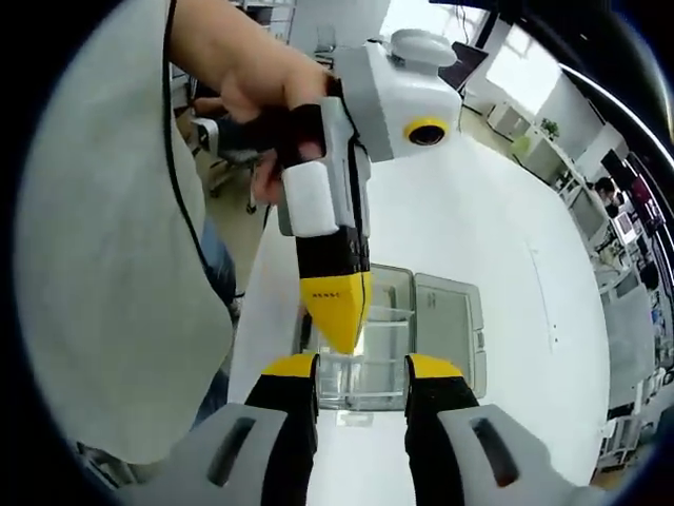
Question: Estimate depth: the spot at pixel (459, 313). (Unit: cm)
Answer: Somewhere near 28.2 cm.

Question: Out of the fixture at (395, 337) and the spot at pixel (368, 401), which one is the farther away?
Answer: The fixture at (395, 337) is farther.

Question: Please tell me the depth of the spot at pixel (260, 79) as seen from the camera. (Unit: cm)
Answer: About 9.1 cm.

